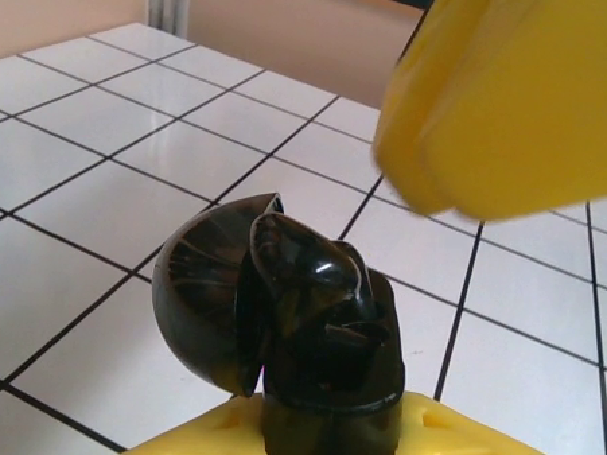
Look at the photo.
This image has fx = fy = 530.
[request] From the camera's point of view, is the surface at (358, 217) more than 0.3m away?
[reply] Yes
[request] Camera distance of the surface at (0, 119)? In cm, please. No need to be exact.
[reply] Roughly 45cm
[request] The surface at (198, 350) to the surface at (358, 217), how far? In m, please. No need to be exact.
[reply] Roughly 0.38m
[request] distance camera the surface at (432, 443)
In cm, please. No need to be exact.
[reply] Roughly 7cm
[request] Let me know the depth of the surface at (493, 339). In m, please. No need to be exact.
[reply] Roughly 0.35m
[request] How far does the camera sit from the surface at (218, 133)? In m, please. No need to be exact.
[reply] Roughly 0.51m
